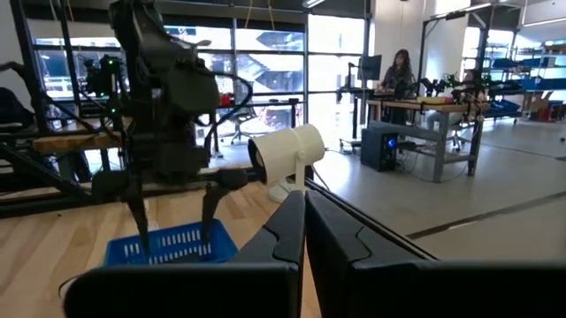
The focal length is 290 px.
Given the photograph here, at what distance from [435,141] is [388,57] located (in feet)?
5.989

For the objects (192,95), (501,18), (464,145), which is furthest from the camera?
(501,18)

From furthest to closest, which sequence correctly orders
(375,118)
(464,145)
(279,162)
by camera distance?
(375,118) → (464,145) → (279,162)

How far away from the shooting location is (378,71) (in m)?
3.705

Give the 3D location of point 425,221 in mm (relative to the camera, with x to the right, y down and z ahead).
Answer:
(1123, 504, 2234)

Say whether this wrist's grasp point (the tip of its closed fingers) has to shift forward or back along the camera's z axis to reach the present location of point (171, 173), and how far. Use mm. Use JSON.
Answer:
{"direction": "forward", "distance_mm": 245}

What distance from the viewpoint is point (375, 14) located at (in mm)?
4460

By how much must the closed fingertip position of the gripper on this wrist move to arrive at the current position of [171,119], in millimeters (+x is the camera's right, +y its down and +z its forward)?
(-146, -64, 246)

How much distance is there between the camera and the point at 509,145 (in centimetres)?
401.3

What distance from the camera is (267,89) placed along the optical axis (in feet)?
14.246

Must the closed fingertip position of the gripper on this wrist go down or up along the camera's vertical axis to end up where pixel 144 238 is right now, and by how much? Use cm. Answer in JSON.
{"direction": "down", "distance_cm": 8.6}

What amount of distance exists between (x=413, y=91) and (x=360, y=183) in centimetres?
146.7

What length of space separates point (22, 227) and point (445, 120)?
3323 mm

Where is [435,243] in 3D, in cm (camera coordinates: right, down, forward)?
(103.7, 58.5, 193.0)

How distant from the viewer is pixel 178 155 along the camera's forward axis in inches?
13.40

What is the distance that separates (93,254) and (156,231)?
0.439 ft

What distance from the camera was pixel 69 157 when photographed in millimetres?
1513

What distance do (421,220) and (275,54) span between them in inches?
122.81

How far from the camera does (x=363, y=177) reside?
3.250 metres

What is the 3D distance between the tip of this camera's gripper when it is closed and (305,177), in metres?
0.594

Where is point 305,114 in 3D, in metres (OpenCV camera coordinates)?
(0.376, -0.659, 4.516)

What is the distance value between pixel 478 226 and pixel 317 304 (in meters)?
2.299

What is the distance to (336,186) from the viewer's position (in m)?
2.960

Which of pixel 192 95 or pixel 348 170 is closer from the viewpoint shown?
pixel 192 95

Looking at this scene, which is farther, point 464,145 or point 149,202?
point 464,145

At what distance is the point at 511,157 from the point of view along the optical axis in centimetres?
380.5
